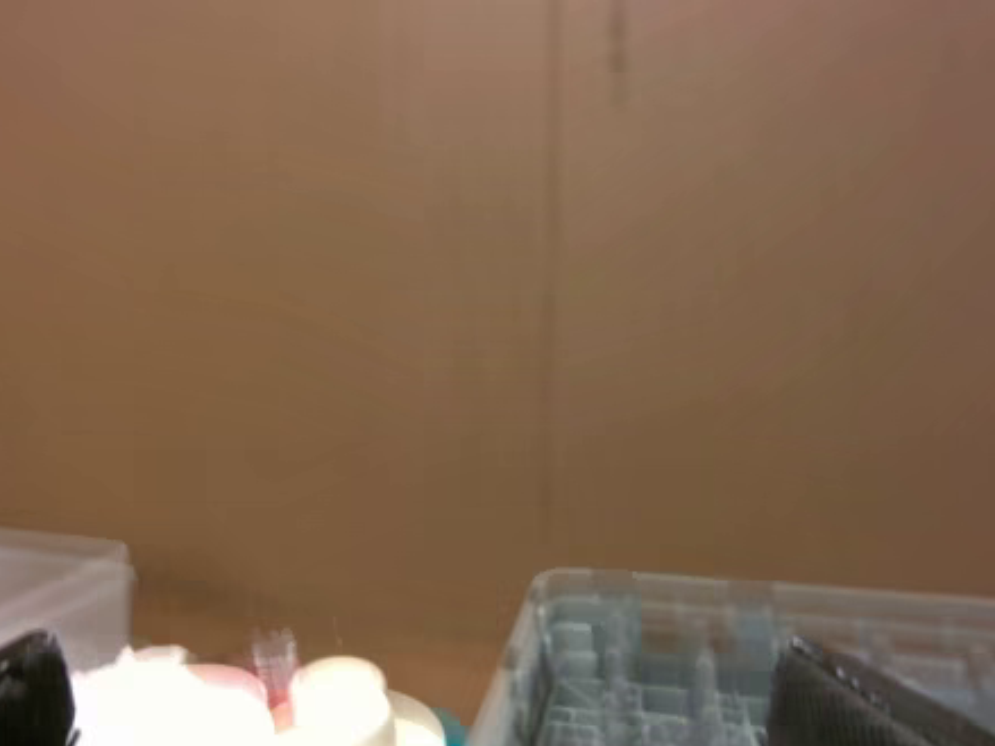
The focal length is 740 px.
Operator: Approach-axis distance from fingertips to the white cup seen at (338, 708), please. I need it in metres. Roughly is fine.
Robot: 0.24 metres.
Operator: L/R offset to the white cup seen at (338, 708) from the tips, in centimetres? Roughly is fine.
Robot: Left: 5 centimetres.
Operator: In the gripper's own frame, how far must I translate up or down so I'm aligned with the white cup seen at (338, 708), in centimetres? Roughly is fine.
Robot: Down: 26 centimetres.
